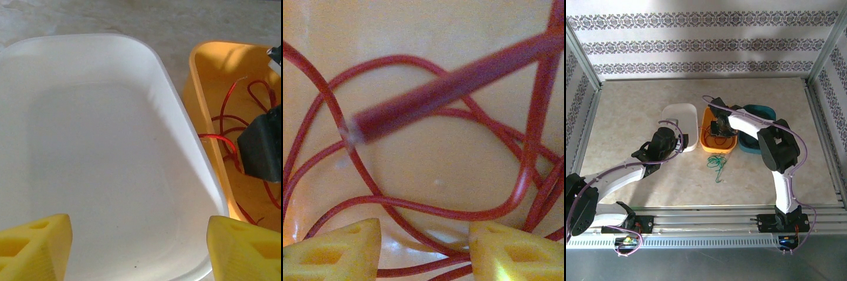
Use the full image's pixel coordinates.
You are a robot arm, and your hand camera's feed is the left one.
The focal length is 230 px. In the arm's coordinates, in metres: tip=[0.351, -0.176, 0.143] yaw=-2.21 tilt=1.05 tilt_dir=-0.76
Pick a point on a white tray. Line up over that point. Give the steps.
White tray: at (6, 146)
Where the gripper would land: (109, 261)
Gap right in the image ≈ -0.091 m
Gap up in the image ≈ 0.073 m
Image right, in the arm's axes = (cos(yaw), sin(yaw)) = (cos(-2.21), sin(-2.21)) = (-0.597, -0.803)
Image up, in the arm's axes = (-sin(yaw), cos(yaw)) = (0.803, -0.597)
Move = gap right · image right + gap up · image up = -0.091 · (-0.597, -0.803) + 0.073 · (0.803, -0.597) = (0.113, 0.029) m
Goal = tip + move = (0.351, -0.176) + (0.113, 0.029) = (0.464, -0.147) m
Distance to move = √(0.113² + 0.029²) = 0.117 m
Lined up to begin with (within 0.02 m)? 0.117 ≥ 0.02, so no
